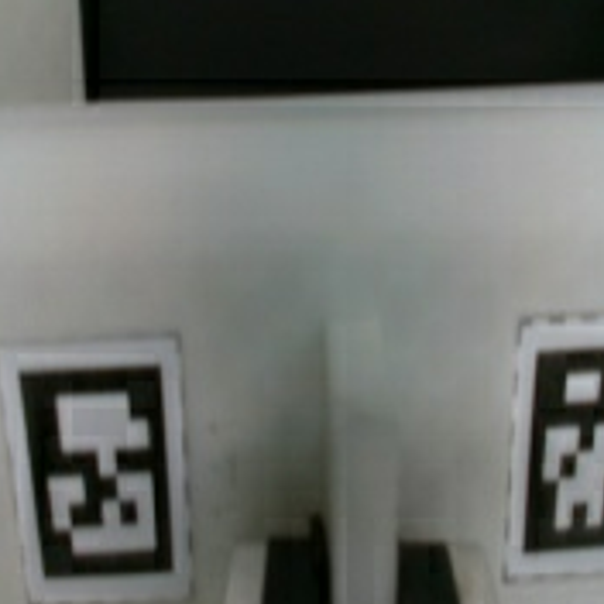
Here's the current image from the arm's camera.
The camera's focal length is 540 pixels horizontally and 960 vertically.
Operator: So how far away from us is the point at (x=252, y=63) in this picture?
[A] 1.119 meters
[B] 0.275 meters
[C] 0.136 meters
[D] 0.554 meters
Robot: [C] 0.136 meters
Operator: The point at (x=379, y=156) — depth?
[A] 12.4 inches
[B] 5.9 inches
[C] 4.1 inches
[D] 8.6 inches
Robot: [C] 4.1 inches
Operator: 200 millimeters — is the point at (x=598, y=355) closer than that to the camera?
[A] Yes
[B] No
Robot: [A] Yes
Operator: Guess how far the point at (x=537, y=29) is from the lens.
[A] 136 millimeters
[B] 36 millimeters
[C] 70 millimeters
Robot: [A] 136 millimeters
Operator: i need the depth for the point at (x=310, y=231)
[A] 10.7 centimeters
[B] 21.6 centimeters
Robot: [A] 10.7 centimeters
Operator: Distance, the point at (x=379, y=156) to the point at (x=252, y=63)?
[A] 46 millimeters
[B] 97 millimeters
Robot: [A] 46 millimeters
